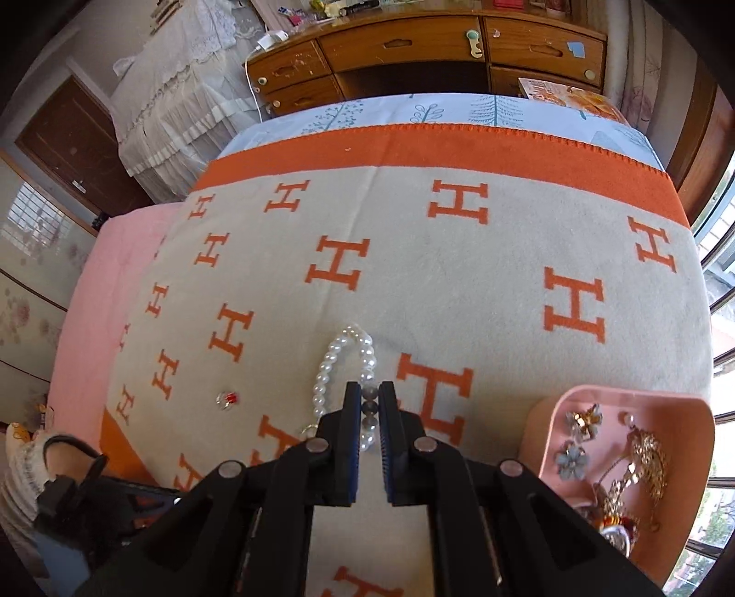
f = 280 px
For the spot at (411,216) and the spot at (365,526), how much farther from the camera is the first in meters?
0.069 m
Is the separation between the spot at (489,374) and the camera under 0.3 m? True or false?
true
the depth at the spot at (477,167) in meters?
0.205 m
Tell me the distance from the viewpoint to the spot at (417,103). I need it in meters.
0.272 m
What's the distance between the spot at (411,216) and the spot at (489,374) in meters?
0.129 m
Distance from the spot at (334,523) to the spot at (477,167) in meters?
0.291 m
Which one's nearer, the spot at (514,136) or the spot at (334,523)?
the spot at (334,523)
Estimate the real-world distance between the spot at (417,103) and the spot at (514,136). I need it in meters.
0.138 m
